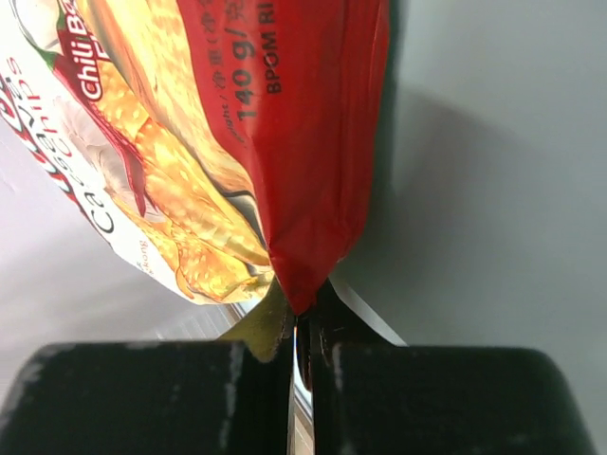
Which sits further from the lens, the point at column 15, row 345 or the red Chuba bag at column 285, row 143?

point at column 15, row 345

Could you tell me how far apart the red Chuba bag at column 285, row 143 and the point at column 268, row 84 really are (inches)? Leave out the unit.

0.5

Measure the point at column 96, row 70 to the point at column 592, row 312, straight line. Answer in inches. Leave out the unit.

5.8

